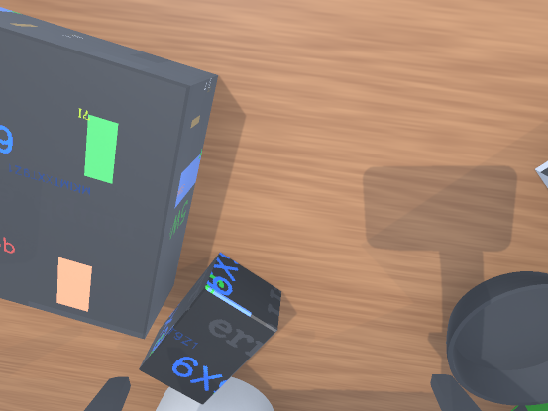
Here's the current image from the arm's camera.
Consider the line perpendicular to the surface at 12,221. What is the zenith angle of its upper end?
0°.

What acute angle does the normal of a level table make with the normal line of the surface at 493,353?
0°.

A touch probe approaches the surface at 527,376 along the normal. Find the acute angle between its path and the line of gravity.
68°.

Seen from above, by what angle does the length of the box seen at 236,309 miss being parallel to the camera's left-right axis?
54°.

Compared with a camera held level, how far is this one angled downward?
65°.

